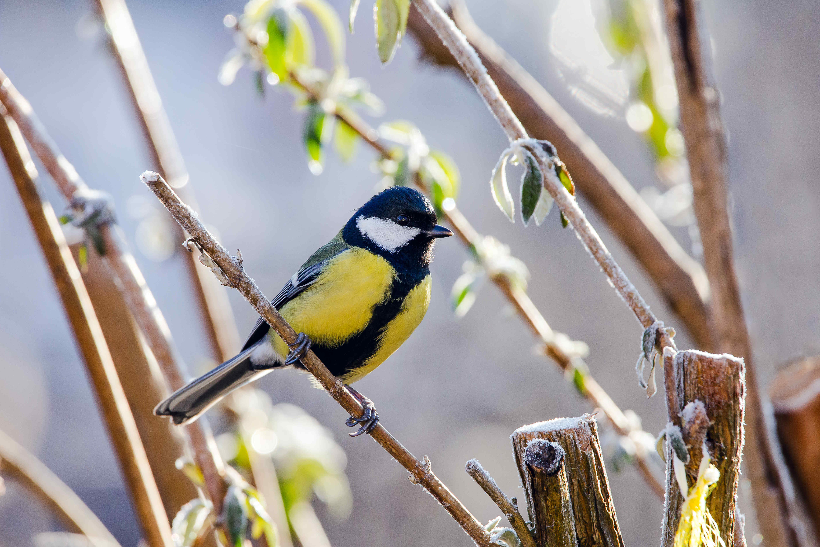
Find the depth of the great tit bird. -> ~28.4 centimeters
